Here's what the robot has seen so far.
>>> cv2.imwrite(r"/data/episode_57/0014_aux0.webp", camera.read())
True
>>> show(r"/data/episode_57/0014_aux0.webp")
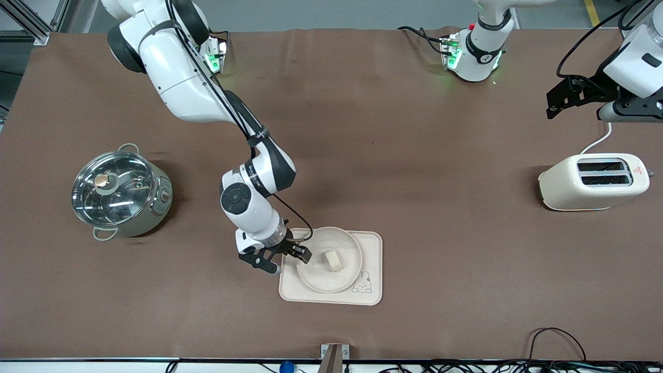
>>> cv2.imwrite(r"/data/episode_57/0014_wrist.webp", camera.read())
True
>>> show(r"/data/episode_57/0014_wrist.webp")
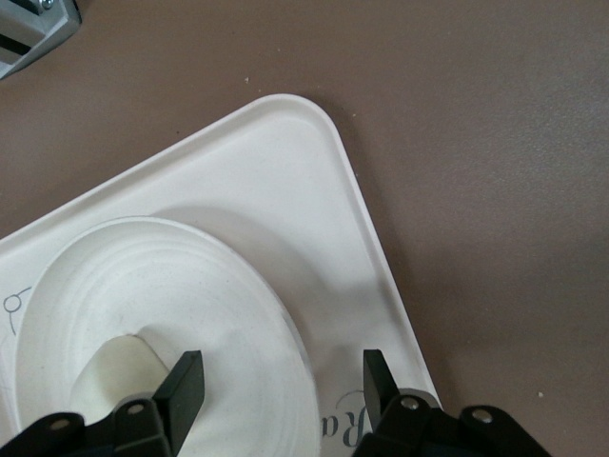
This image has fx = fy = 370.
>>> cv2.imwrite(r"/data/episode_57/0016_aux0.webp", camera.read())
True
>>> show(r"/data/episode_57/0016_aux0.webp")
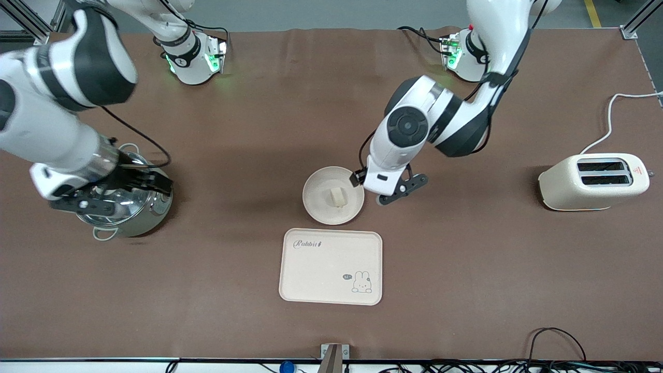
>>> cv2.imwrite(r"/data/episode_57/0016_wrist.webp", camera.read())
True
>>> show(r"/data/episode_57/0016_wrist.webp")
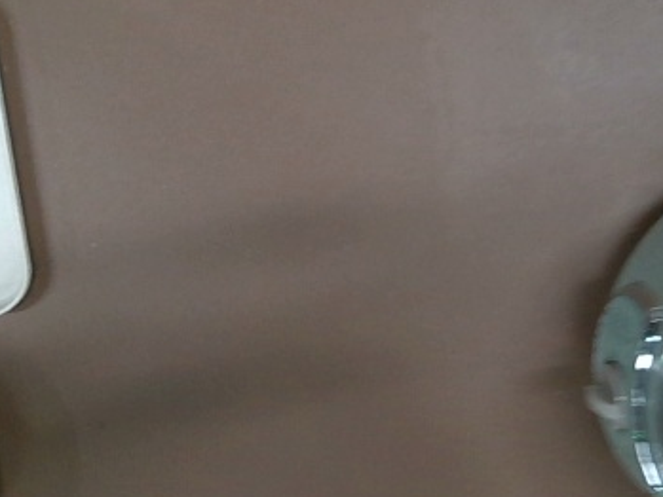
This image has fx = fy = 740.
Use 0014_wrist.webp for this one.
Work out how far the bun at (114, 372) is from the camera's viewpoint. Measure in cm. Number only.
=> 18.9
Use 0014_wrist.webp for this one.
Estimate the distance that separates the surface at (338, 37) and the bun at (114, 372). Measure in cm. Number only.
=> 20.7
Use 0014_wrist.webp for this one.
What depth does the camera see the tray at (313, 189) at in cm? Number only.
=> 18.8
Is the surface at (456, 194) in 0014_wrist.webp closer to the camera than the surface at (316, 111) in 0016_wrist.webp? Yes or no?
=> Yes
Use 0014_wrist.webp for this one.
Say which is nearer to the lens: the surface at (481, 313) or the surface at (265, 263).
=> surface at (481, 313)
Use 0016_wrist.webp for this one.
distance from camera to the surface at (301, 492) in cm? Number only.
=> 52.6
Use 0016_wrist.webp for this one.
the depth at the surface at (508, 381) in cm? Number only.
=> 49.5
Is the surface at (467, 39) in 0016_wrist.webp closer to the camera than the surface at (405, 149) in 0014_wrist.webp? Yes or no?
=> No
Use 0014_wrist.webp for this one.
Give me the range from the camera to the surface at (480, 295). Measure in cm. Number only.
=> 16.9
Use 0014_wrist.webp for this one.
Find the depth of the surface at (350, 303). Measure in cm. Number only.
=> 18.5
